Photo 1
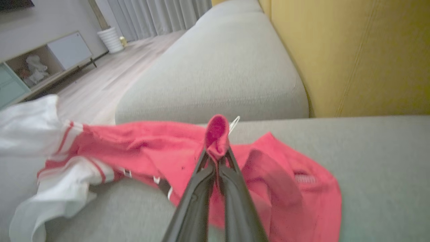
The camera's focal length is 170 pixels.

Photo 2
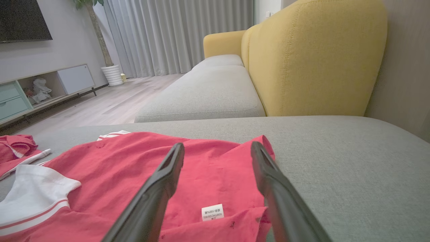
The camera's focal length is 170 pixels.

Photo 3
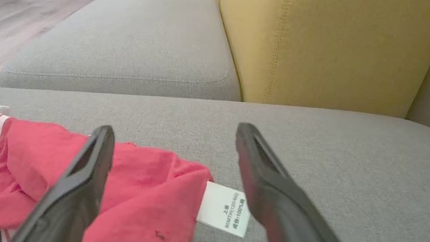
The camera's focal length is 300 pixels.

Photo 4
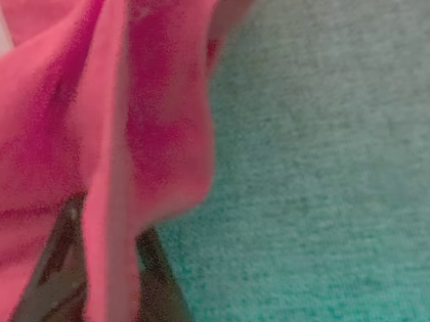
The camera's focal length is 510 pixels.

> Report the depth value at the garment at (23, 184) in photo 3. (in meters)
Maybe 0.212 m.
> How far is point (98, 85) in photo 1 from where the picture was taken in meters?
About 1.766 m from the camera.
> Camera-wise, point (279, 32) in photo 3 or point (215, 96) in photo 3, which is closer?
Point (279, 32) in photo 3.
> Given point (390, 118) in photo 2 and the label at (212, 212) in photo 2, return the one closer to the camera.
The label at (212, 212) in photo 2 is the nearer one.
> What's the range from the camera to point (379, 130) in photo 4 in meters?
0.102 m from the camera.
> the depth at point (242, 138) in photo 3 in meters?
0.104 m or so.
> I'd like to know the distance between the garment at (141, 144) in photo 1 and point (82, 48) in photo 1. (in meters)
Looks like 2.855 m.
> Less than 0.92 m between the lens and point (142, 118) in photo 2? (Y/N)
Y.
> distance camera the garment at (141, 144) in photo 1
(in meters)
Looks like 0.199 m.
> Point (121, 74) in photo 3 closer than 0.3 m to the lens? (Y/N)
N.
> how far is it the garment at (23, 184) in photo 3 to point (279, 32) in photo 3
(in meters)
That's roughly 0.483 m.
